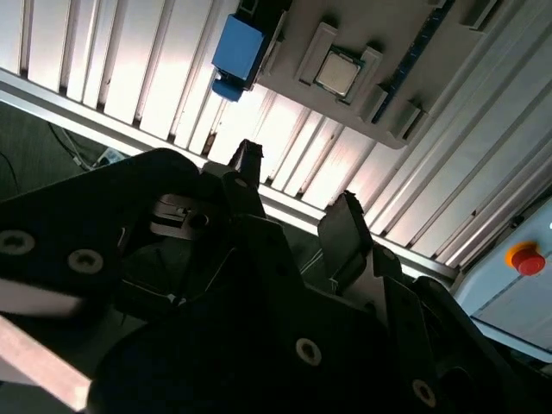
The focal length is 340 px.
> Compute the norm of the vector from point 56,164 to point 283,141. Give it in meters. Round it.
1.31
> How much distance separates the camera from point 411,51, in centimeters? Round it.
30
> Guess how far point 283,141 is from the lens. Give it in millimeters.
374
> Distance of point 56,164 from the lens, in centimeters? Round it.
135
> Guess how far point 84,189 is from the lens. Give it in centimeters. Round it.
8
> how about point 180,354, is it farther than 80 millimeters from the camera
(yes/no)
No
